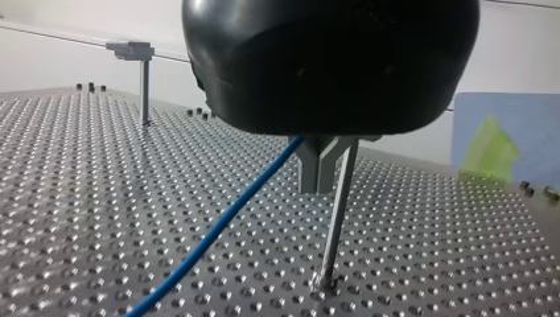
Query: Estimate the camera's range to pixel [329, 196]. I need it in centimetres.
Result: The depth is 42.1 cm.
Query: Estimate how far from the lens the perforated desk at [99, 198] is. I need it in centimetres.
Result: Maybe 34.0 cm.
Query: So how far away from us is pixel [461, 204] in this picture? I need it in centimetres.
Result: Somewhere near 45.7 cm.
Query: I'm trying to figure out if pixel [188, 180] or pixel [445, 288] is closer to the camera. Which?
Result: Looks like pixel [445, 288].
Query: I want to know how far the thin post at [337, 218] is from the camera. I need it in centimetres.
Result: Depth: 25.4 cm.
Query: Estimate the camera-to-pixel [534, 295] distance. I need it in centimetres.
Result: Looks like 29.4 cm.
